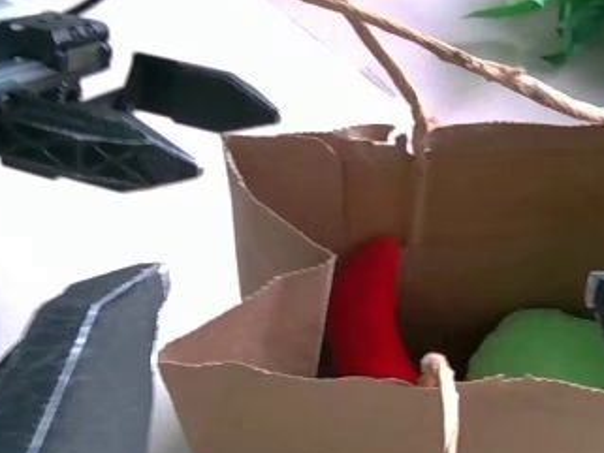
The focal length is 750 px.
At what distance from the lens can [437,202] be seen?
0.918 feet

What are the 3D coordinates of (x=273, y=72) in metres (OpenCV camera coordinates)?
(-0.020, -0.113, 0.543)

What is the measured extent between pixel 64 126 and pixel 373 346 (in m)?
0.137

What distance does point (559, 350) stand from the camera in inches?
11.14

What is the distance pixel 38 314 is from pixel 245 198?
162 mm

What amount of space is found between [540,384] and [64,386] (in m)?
0.132

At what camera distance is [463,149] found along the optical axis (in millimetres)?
265

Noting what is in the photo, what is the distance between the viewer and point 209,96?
325mm

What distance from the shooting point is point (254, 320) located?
211mm

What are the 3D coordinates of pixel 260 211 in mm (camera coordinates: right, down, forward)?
(-13, -5, 237)

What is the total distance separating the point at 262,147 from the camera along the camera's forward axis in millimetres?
270

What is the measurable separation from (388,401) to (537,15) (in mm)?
499

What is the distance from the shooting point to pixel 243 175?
0.277 metres

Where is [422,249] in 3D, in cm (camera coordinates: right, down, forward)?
(4.8, 0.9, 29.4)

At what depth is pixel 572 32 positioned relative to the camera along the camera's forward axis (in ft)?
1.804

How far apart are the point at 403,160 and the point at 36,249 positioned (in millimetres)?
224

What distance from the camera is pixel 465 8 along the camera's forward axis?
0.607m

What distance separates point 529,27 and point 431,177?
36.6 centimetres
